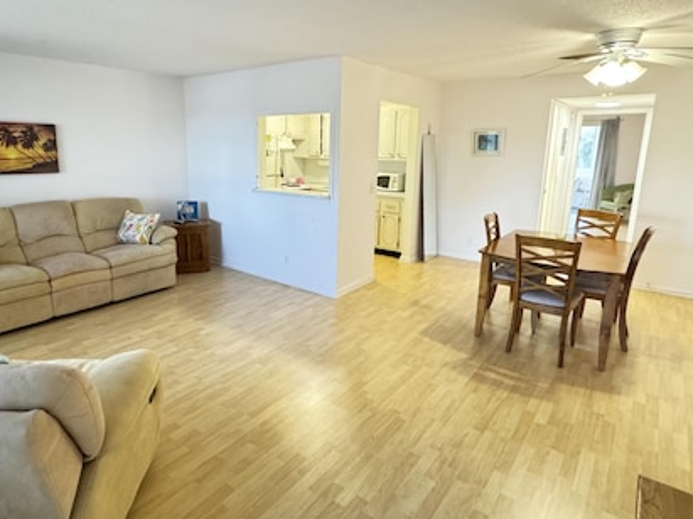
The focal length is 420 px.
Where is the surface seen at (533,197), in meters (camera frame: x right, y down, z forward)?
(2.27, -0.80, 5.49)

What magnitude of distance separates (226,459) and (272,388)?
2.16 feet

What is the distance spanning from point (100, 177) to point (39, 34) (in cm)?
184

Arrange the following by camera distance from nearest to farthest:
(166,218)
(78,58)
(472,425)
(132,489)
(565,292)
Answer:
1. (132,489)
2. (472,425)
3. (565,292)
4. (78,58)
5. (166,218)

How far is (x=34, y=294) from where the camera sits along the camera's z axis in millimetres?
3325

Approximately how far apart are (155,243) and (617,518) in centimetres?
413

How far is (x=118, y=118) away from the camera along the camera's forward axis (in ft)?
14.8

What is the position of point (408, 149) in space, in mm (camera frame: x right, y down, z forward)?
(789, -1495, 5636)

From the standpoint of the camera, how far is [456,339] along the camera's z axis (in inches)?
143

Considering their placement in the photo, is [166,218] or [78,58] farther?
[166,218]

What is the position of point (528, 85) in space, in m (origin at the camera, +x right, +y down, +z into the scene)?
(2.14, -2.13, 5.21)

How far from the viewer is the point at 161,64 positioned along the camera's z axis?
13.7 ft

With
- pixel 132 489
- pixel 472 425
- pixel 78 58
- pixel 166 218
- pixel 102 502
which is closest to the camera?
pixel 102 502

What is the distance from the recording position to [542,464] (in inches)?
91.3

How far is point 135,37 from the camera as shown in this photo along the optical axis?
304cm

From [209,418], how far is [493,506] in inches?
58.9

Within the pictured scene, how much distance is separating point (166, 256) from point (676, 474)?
417 centimetres

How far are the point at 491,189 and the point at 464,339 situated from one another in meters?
2.79

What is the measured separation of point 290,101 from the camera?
13.8 feet

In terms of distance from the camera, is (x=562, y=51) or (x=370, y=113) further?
(x=370, y=113)

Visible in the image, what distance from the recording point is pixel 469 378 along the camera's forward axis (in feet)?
10.1

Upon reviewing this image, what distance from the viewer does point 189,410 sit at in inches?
98.4

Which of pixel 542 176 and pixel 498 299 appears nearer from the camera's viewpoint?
pixel 498 299
